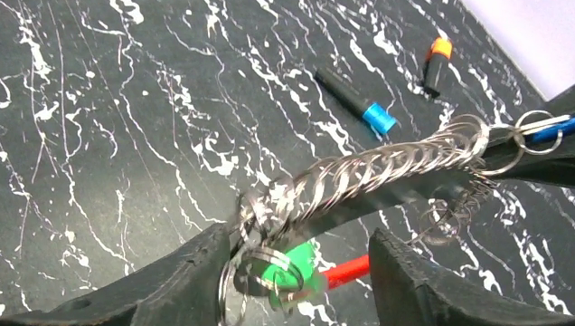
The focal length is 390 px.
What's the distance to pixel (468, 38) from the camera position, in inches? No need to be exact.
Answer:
24 in
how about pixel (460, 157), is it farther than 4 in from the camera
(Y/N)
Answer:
Y
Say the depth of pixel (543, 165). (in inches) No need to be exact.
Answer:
7 in
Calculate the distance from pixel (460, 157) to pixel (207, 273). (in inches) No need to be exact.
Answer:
4 in
